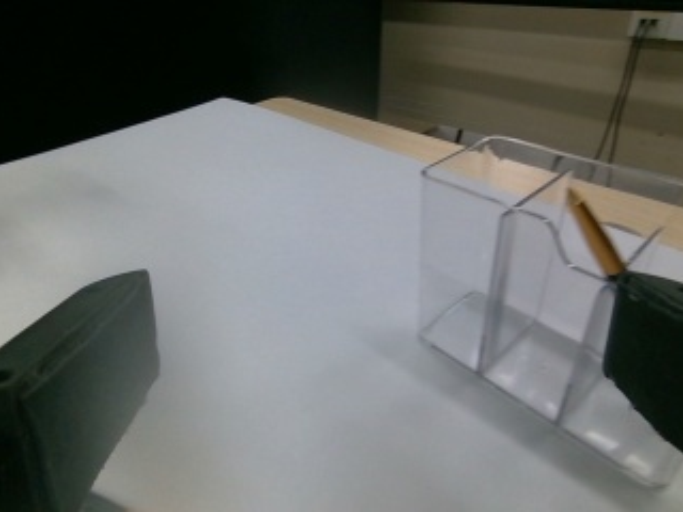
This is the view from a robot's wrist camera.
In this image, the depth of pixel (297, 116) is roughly 654mm.
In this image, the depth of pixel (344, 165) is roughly 455mm.
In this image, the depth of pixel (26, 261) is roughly 350mm.
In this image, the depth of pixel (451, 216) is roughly 202mm.
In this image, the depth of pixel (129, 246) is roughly 359mm.
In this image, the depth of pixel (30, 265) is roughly 346mm.
